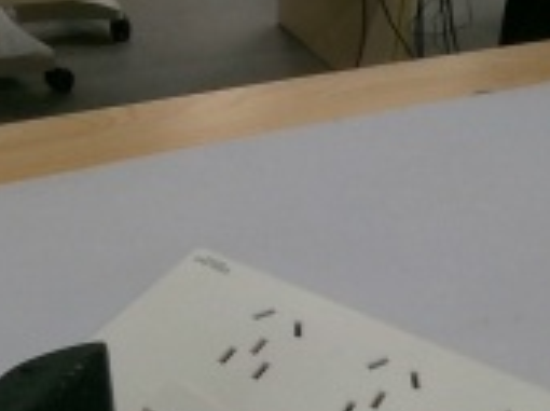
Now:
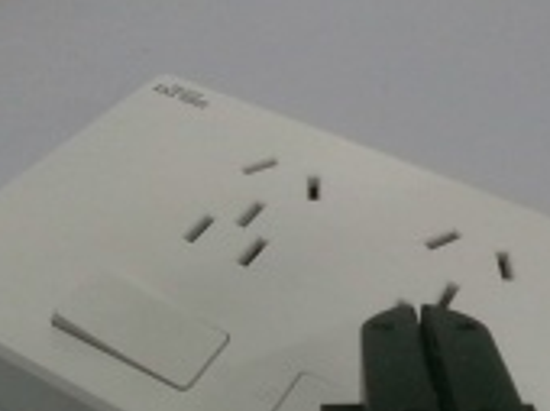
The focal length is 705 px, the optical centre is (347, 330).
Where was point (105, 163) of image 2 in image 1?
[166, 311]
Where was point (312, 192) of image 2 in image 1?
[297, 332]
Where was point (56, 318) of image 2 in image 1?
[144, 410]
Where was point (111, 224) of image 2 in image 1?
[173, 352]
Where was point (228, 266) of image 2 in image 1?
[245, 379]
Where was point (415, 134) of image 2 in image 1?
[367, 283]
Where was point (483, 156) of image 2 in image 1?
[413, 300]
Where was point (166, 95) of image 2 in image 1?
[202, 264]
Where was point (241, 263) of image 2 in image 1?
[253, 377]
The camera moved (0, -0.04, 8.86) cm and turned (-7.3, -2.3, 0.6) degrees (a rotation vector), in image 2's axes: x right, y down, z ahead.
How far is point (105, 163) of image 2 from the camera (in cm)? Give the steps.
Match in image 1: (166, 311)
Lens distortion: small
Corrected for the turn = (166, 311) rotated by (7.3, 2.3, -0.6) degrees = (193, 223)
Parallax in x = 193 - 105 = 88 px
Pixels from centre = 193 - 347 = -154 px
Depth = (focal length * move right - pixels from centre * move ahead) / parallax = (705 * 0 - (-154) * 8.86) / 88 = (0 - (-1364.44)) / 88 = 1364.44 / 88 = 15.5 cm
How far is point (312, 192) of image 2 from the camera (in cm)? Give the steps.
Match in image 1: (297, 332)
Lens distortion: small
Corrected for the turn = (297, 332) rotated by (7.3, 2.3, -0.6) degrees = (325, 242)
Parallax in y = 242 - 192 = 50 px
Pixels from centre = 242 - 330 = -88 px
Depth = (focal length * move down - pixels from centre * move ahead) / parallax = (705 * (-0.04) - (-88) * 8.86) / 50 = (-28.2 - (-779.68)) / 50 = 751.48 / 50 = 15.0 cm
